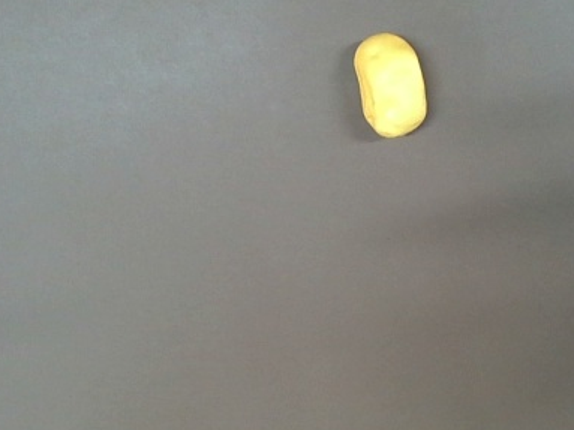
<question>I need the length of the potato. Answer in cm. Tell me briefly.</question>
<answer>The estimated length of the potato is 9.2 centimetres.</answer>
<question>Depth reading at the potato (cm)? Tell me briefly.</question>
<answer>The potato has a depth from the camera of 50.1 centimetres.</answer>
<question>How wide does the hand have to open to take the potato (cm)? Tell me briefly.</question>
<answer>The breadth of the potato is about 5.8 centimetres.</answer>
